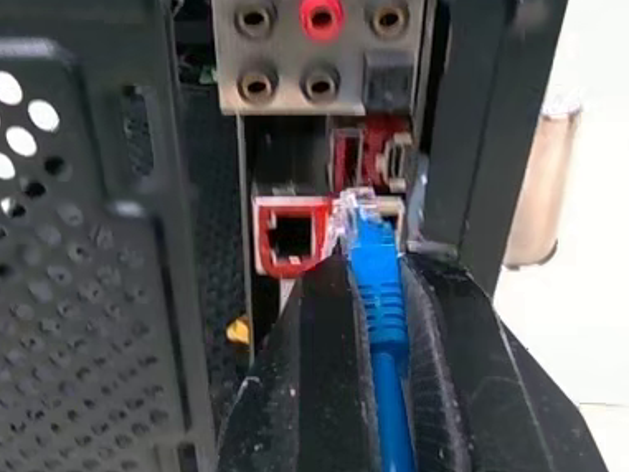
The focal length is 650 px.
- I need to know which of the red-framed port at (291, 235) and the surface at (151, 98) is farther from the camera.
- the red-framed port at (291, 235)
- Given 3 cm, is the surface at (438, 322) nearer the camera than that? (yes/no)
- no
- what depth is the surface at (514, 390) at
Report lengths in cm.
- ~6.6 cm
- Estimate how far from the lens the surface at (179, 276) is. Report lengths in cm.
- ~15.1 cm
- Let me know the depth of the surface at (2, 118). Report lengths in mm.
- ~125 mm
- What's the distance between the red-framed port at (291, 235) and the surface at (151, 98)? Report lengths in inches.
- ~1.7 in
